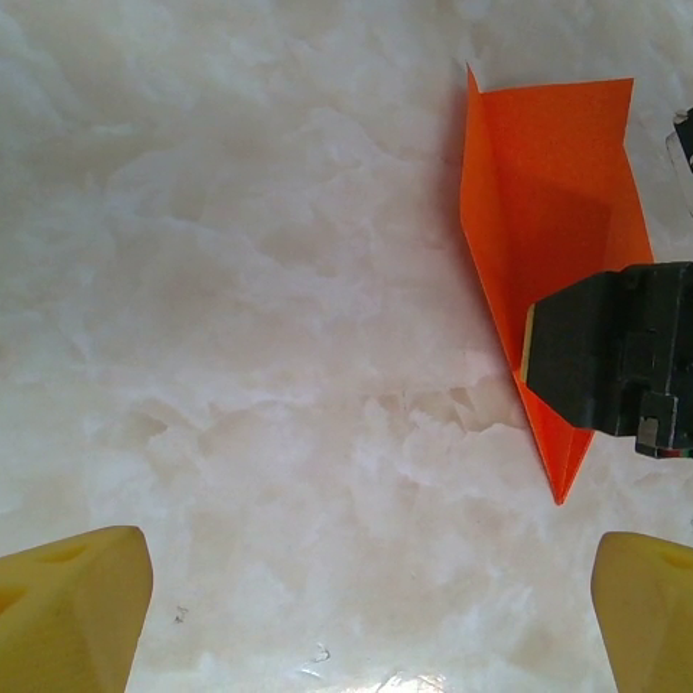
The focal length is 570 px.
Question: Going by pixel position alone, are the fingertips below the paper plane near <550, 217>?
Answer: yes

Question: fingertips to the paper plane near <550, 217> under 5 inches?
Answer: no

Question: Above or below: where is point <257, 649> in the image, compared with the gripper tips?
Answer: below

